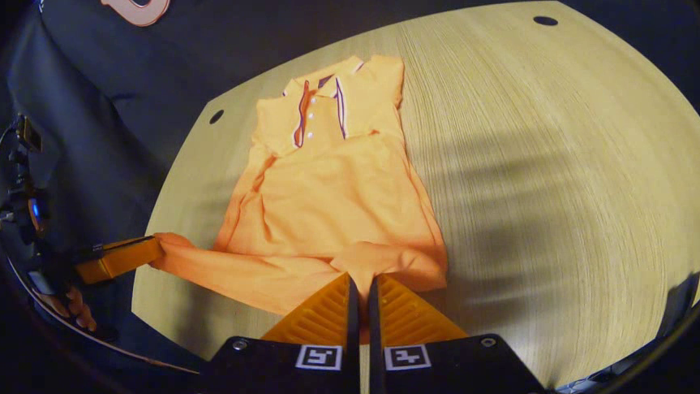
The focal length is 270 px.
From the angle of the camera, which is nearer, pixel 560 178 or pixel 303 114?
pixel 560 178

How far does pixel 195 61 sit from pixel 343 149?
0.643 m

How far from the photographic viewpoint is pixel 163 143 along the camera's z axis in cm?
73.8

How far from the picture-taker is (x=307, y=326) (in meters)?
0.097

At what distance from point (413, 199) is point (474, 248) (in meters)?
0.077

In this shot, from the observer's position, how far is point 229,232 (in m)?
0.315

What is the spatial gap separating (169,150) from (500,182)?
99.1 centimetres

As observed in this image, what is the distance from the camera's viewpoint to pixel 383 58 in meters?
0.393

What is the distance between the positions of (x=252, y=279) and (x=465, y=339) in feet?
0.589

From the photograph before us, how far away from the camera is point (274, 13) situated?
0.438 metres

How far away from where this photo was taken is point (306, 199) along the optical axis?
0.292 m

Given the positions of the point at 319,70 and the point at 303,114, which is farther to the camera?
the point at 319,70

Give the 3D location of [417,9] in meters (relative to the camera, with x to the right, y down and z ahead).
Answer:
(0.151, -0.472, 0.427)

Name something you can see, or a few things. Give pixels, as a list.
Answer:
- hem [292,279]

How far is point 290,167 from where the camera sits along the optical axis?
33.2cm

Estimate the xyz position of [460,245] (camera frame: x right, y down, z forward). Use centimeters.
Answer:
(9.4, 5.0, 20.8)

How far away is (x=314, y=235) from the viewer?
0.863 ft

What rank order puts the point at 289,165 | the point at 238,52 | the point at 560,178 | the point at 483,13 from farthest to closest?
1. the point at 238,52
2. the point at 483,13
3. the point at 289,165
4. the point at 560,178
